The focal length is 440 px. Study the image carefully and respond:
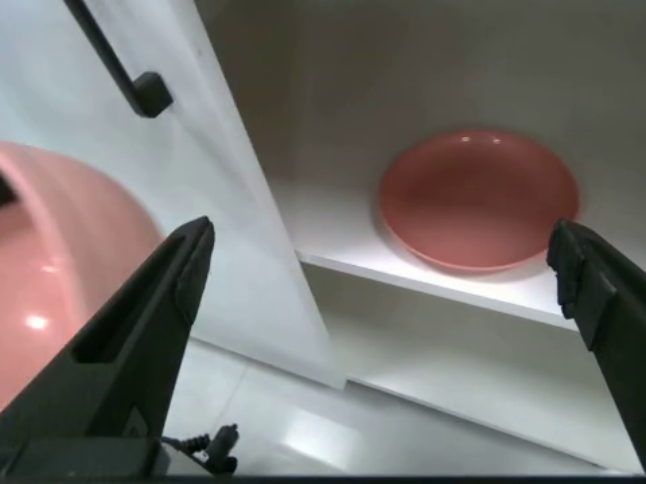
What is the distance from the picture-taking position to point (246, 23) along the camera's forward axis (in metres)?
0.684

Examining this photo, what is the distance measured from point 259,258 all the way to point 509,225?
0.215 m

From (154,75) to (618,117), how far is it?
17.05 inches

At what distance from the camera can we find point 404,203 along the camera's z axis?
1.259ft

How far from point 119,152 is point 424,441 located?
1.887ft

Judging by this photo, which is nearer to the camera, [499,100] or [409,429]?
[499,100]

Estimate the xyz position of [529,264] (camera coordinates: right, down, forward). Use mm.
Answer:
(163, 18, 335)

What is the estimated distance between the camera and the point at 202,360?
806mm

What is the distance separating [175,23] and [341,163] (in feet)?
0.822

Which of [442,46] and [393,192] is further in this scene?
[442,46]

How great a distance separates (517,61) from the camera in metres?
0.507

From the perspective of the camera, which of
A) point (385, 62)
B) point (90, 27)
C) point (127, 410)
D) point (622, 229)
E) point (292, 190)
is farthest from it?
point (385, 62)

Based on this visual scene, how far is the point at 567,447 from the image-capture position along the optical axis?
49.8 cm

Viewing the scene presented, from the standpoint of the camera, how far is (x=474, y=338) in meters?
0.598

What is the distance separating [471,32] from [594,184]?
295 mm

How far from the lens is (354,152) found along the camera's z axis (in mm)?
455

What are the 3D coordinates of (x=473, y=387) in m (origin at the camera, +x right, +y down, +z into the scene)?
(0.196, 0.193, 0.559)

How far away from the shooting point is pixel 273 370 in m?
0.767

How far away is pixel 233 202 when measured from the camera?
1.076ft

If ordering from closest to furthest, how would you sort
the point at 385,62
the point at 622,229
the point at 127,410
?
the point at 127,410 → the point at 622,229 → the point at 385,62

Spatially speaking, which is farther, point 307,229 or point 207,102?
point 307,229

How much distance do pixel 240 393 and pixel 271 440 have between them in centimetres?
10.0

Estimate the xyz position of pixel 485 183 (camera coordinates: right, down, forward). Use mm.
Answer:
(147, -53, 389)
